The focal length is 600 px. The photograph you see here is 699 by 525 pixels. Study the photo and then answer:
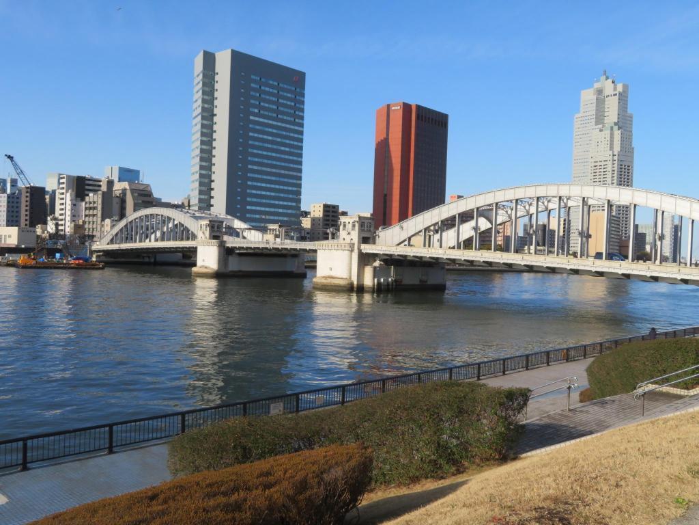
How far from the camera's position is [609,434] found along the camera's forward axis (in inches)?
619

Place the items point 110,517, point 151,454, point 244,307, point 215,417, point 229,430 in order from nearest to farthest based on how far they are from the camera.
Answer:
point 110,517 < point 229,430 < point 151,454 < point 215,417 < point 244,307

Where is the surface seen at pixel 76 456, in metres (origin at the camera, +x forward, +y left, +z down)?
(16.81, 7.68, 5.47)

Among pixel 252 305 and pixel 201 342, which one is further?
pixel 252 305

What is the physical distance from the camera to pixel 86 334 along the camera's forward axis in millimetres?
45156

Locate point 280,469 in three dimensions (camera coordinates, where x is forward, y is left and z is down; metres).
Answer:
(10.23, 1.19, 3.55)

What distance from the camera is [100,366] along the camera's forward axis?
34.0 meters

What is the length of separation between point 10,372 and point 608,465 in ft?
99.9

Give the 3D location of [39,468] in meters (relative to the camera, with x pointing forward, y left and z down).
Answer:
(14.96, 7.77, 5.15)

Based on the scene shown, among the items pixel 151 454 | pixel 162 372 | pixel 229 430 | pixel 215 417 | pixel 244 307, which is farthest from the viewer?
pixel 244 307

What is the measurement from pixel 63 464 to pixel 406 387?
29.9 ft

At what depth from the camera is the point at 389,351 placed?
136ft

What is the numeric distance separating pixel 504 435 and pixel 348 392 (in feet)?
29.0

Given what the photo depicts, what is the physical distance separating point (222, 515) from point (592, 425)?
525 inches

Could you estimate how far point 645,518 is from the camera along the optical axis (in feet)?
31.8

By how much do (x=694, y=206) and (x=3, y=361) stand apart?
65512 mm

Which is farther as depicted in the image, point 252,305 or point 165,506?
point 252,305

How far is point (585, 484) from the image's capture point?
35.9 ft

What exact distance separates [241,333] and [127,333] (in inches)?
346

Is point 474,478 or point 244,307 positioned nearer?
point 474,478

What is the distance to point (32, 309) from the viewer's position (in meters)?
59.0

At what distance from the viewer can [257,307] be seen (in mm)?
67812

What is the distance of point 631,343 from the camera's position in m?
24.8
